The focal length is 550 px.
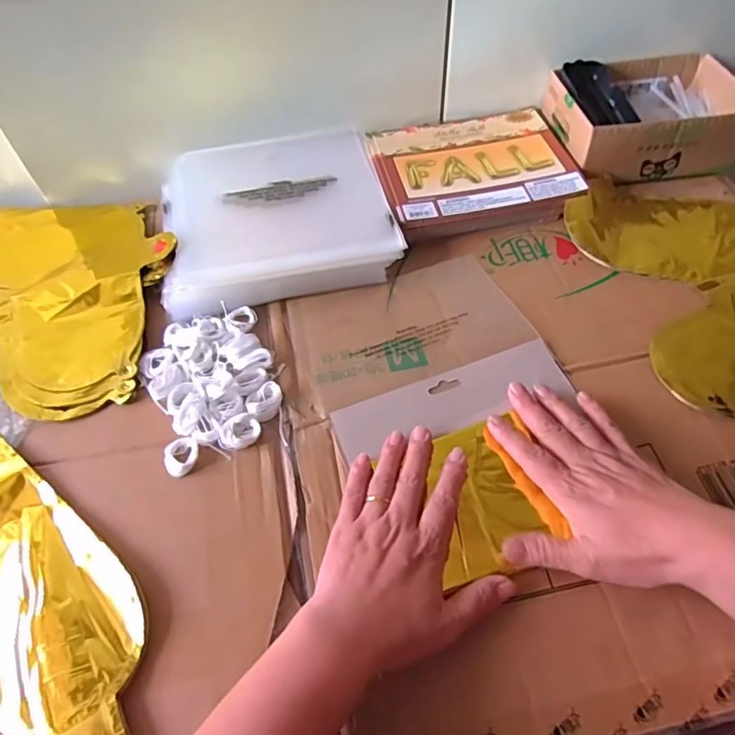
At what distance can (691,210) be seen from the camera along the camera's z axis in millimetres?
565

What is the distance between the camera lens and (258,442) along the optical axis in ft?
1.420

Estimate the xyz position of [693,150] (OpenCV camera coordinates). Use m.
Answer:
(0.345, -0.229, 0.577)

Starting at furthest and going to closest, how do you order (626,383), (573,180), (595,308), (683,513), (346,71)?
1. (346,71)
2. (573,180)
3. (595,308)
4. (626,383)
5. (683,513)

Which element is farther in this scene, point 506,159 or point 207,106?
point 207,106

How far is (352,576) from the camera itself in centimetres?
33.4

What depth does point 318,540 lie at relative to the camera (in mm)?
390

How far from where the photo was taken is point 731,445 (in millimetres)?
420

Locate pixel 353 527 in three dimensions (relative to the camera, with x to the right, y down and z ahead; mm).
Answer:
(-10, 108, 368)

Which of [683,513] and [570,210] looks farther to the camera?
[570,210]

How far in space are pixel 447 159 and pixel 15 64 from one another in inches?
17.45

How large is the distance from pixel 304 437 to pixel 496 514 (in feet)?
0.516

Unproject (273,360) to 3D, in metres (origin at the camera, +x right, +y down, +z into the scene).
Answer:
(-0.082, -0.006, 0.475)

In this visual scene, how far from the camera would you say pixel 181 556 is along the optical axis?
38.7 centimetres

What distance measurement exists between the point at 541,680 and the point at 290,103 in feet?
2.256

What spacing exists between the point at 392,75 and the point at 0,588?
2.308 feet

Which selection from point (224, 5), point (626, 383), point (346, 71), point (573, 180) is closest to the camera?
point (626, 383)

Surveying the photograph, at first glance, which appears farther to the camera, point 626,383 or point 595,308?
point 595,308

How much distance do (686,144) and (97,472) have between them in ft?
2.114

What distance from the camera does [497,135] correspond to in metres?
0.622

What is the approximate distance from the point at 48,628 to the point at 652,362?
19.41 inches

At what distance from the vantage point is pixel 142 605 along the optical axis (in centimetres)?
36.3

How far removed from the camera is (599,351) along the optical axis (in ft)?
1.539
